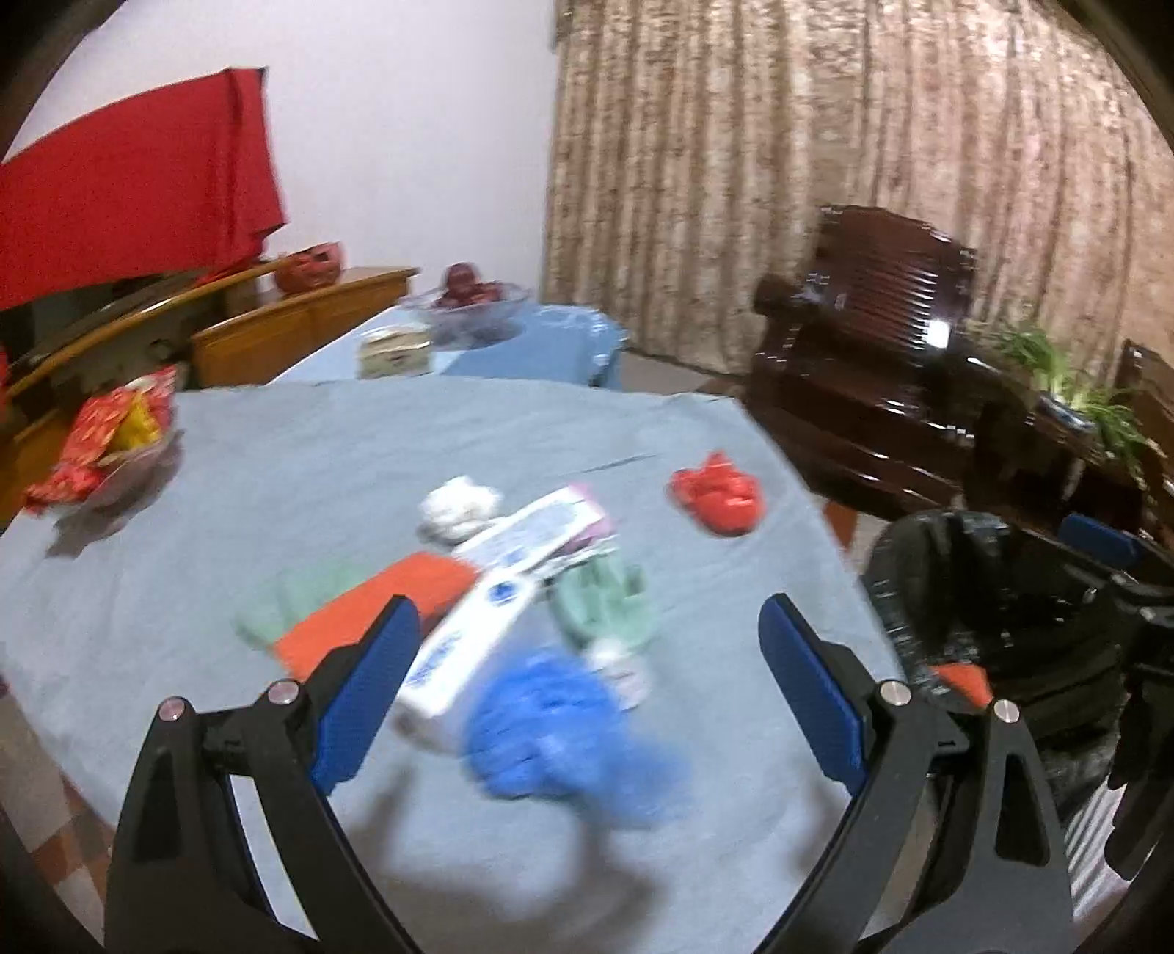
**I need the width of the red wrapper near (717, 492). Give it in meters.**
About 0.060 m, judging by the image.

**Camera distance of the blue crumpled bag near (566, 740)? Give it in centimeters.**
About 18.1 cm.

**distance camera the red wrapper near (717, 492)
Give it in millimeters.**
Estimated at 380 mm.

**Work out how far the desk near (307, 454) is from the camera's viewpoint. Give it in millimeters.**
The desk near (307, 454) sits about 459 mm away.

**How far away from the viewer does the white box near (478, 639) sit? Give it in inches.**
Estimated at 8.6 in.

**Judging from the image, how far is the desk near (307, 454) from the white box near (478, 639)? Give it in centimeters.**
Estimated: 38.4 cm.

